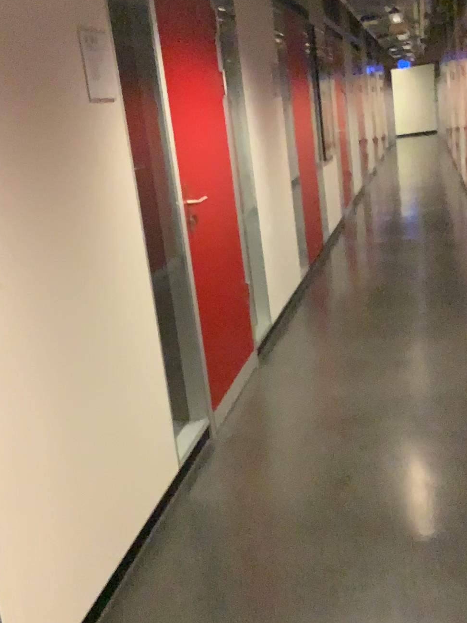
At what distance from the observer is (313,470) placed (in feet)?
9.99

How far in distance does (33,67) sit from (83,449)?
1.07 metres

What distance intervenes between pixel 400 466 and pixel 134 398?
3.56 ft

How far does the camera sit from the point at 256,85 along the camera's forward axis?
186 inches

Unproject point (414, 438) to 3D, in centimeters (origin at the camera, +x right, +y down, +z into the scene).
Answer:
(75, 53, 320)

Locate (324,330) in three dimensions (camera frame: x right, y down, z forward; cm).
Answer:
(57, 12, 481)

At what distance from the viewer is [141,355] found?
106 inches

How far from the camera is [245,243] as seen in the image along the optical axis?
14.4 ft

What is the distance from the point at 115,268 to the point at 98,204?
8.8 inches

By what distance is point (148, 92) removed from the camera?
312 centimetres

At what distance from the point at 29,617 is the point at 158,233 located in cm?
165

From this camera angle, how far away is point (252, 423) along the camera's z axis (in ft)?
11.8

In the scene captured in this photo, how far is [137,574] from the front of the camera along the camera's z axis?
2490mm

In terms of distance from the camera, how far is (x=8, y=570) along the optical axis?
181cm

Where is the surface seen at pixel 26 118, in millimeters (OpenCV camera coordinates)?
(-547, -510, 2025)

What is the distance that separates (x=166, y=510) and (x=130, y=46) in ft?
5.87

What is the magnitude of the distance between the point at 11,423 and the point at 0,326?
0.78 ft

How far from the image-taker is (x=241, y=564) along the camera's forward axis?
2473 millimetres
